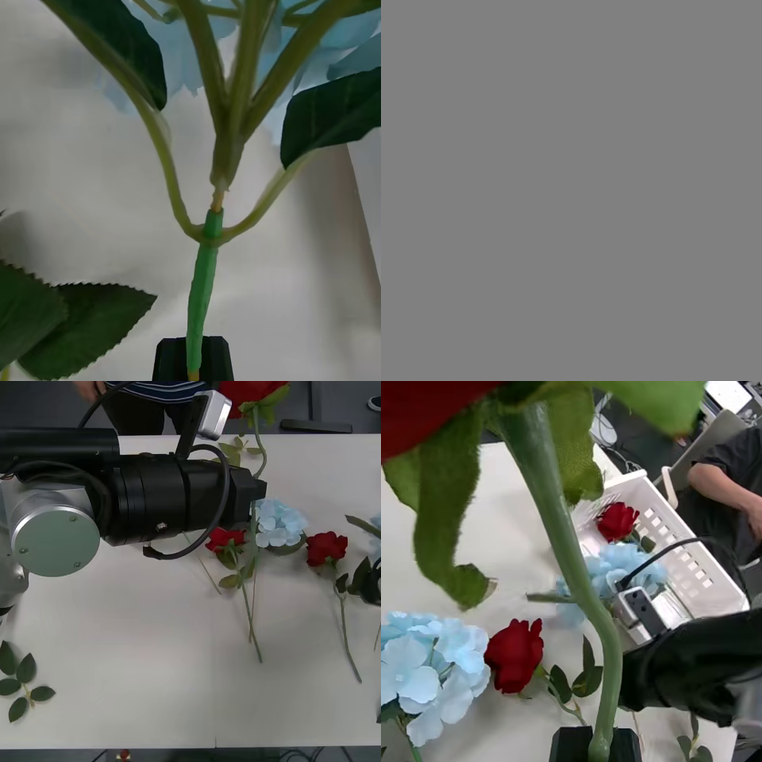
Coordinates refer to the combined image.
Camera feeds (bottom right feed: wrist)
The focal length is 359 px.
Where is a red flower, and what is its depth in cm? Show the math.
Location: (616, 521)
Edge pixels: (603, 537), (629, 506)
Size in pixels = sqrt((629 - 603)**2 + (537 - 506)**2) = 40 px
Real size ~ 8.1 cm
Depth = focal length * real size / size in pixels = 359 * 8.1 / 40 = 72.7 cm
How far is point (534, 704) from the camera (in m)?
0.446
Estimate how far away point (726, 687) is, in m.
0.308
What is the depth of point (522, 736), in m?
0.414
